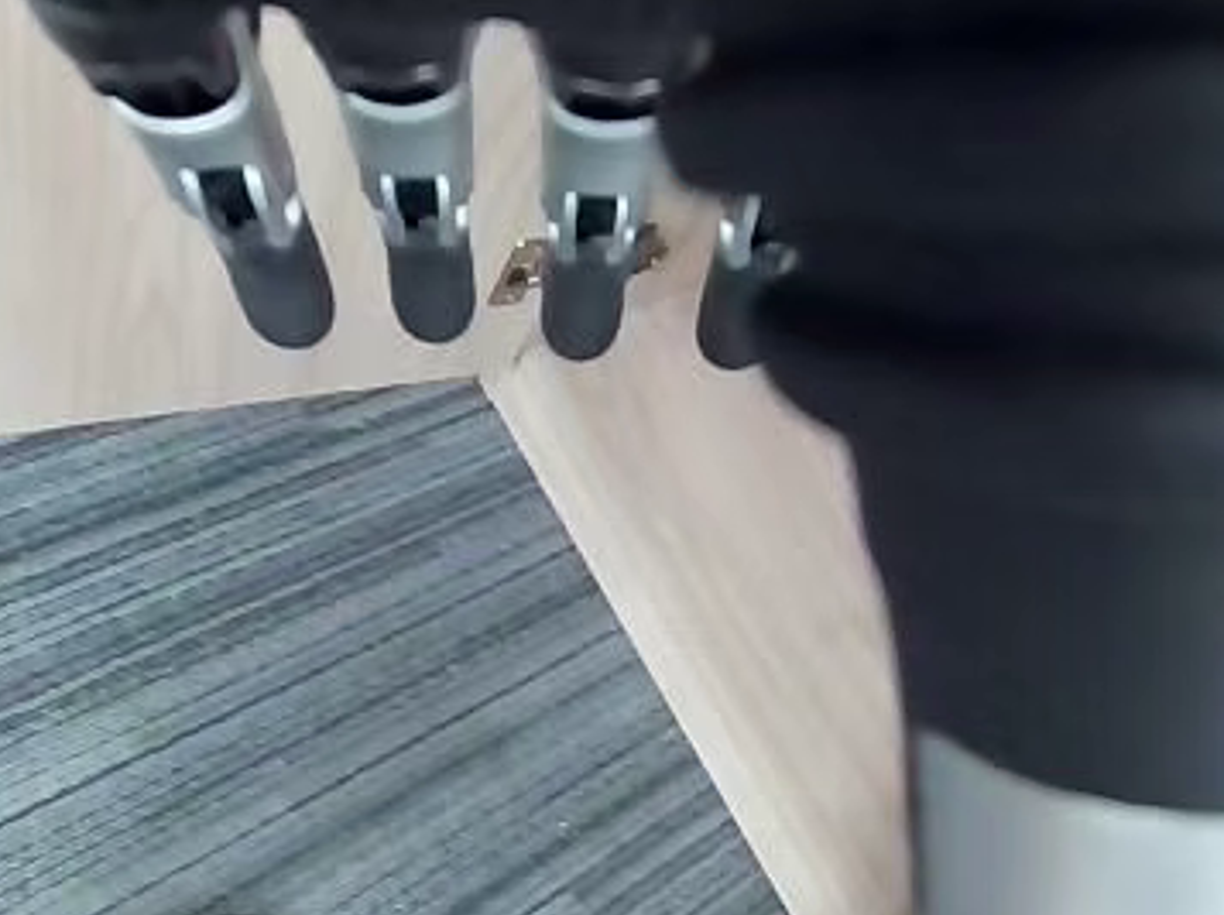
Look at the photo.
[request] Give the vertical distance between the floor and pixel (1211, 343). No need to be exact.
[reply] Its height is 560 mm.
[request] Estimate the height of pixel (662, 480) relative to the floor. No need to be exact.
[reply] It's 58 mm up.
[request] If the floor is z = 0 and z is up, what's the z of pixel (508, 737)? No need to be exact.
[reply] Its height is 0 mm.
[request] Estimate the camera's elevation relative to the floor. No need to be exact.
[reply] The camera is at 588 mm.
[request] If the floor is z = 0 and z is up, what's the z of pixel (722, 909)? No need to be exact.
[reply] It's 0 mm up.
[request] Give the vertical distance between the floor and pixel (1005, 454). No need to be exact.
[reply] Its height is 551 mm.
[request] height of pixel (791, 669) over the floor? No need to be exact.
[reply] Its height is 57 mm.
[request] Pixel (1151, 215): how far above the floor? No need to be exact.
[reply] Its height is 562 mm.
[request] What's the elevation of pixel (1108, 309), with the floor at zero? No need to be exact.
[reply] It's 558 mm up.
